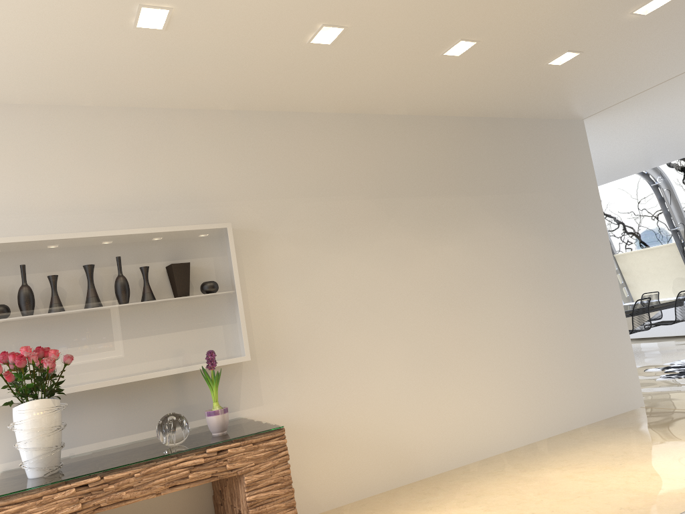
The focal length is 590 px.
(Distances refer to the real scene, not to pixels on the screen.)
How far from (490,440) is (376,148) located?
2556mm

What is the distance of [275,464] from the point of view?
3209mm

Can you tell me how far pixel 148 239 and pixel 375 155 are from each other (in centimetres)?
198

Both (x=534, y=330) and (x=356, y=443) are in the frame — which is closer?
(x=356, y=443)

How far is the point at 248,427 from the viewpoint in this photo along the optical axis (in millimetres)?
3429

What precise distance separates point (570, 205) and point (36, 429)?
4876 mm

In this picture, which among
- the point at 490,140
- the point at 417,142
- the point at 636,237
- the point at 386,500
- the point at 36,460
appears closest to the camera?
the point at 36,460

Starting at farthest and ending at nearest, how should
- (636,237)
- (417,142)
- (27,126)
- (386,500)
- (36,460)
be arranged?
(636,237) > (417,142) > (386,500) > (27,126) > (36,460)

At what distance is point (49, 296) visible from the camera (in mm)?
3396

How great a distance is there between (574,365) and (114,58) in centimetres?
451

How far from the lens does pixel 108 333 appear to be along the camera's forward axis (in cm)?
351

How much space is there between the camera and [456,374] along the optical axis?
4801 millimetres

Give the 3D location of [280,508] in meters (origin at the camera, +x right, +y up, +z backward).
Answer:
(-0.33, -1.35, -3.19)

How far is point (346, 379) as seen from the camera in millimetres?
4347

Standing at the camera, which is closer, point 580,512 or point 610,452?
point 580,512

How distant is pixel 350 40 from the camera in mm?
3536

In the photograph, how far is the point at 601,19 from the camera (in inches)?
150

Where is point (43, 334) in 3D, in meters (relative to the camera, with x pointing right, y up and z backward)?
(-1.69, -0.44, -3.35)

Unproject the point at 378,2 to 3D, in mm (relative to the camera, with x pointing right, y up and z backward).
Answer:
(194, 1355, -3159)

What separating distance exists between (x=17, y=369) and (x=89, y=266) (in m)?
0.70

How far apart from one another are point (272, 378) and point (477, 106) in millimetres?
2880

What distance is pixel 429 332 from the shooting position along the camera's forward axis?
4747 mm

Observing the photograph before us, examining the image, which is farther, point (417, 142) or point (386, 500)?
point (417, 142)
